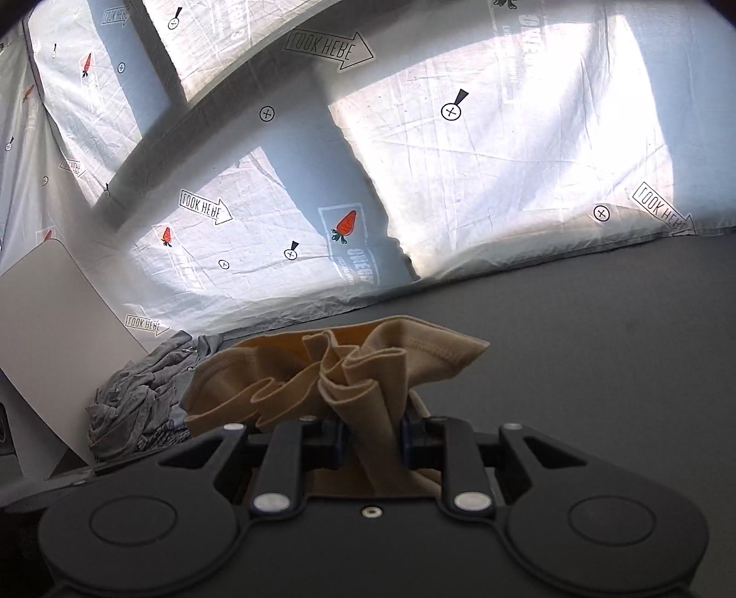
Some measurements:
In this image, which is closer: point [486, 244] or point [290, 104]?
Point [290, 104]
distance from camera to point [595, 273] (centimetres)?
Roughly 44.2 centimetres
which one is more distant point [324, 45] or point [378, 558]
Point [324, 45]
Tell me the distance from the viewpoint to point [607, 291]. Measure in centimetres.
Roughly 40.3 centimetres
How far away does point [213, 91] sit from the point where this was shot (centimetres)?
Roughly 46.2 centimetres
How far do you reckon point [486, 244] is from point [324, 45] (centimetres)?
Roughly 42.6 centimetres
